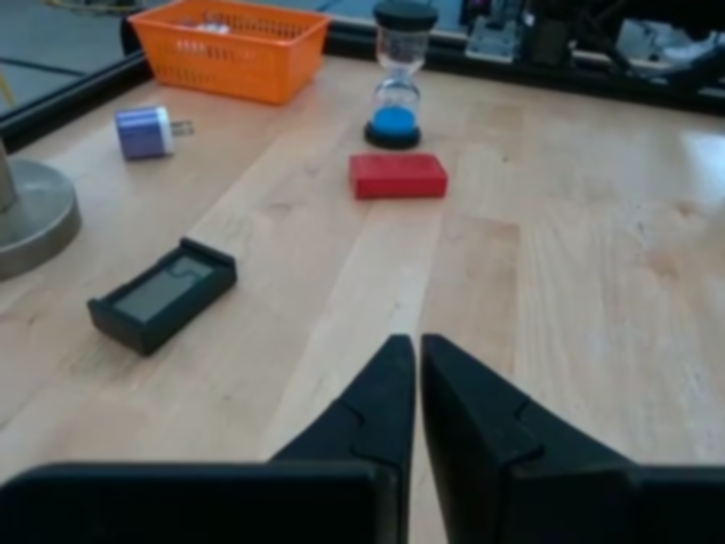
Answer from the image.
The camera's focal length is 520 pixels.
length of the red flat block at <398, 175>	0.064 m.
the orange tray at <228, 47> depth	0.427 m.
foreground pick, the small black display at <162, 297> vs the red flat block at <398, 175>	The small black display.
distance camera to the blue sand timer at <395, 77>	0.389 m.
